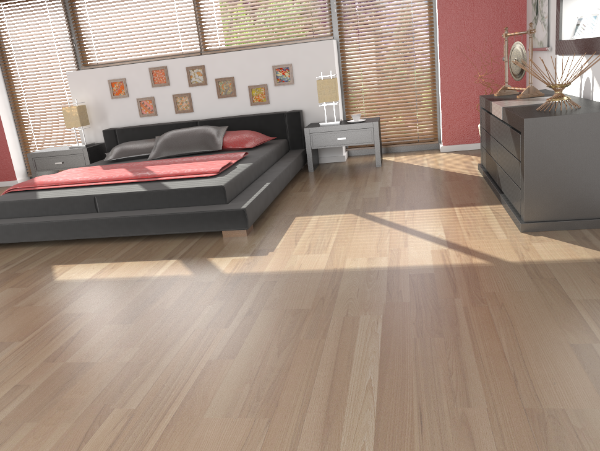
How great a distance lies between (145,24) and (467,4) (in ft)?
11.0

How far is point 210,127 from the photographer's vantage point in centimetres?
516

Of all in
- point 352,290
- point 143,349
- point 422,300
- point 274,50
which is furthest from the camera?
point 274,50

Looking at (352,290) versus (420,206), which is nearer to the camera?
(352,290)

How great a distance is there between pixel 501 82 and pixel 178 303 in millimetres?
4102

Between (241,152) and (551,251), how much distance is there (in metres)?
2.98

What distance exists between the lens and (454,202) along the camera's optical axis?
12.1ft

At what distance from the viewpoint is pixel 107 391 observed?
187 centimetres

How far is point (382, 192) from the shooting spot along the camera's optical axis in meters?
4.19

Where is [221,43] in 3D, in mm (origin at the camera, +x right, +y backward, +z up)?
(-830, -5825, 1926)

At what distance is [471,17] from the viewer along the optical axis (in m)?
5.16

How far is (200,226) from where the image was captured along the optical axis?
137 inches

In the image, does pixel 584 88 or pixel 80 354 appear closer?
pixel 80 354

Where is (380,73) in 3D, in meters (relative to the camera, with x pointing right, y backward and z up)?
(0.83, -5.61, 1.55)

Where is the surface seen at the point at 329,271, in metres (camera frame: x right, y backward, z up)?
(0.15, -2.72, -0.23)

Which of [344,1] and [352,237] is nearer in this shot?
[352,237]

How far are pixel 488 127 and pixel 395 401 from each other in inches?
114

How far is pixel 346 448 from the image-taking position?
1.46 m

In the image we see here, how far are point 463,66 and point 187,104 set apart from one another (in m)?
2.82

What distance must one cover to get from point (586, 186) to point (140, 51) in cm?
481

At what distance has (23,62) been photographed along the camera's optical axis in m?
6.27

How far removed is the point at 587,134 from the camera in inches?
110

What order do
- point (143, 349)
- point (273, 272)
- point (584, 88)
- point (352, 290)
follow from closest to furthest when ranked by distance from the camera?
point (143, 349)
point (352, 290)
point (273, 272)
point (584, 88)
